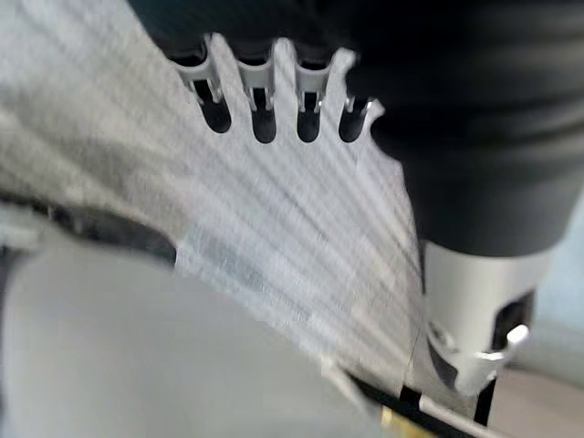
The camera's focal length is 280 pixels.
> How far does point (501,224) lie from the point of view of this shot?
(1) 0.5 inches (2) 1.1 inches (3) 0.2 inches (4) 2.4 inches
4
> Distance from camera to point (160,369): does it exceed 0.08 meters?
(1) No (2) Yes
2
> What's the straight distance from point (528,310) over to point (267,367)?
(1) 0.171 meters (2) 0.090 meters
2
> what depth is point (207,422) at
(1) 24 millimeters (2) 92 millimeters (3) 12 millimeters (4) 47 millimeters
2
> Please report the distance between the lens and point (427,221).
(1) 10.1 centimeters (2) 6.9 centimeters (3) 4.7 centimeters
2
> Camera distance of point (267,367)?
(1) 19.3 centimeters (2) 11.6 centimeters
2
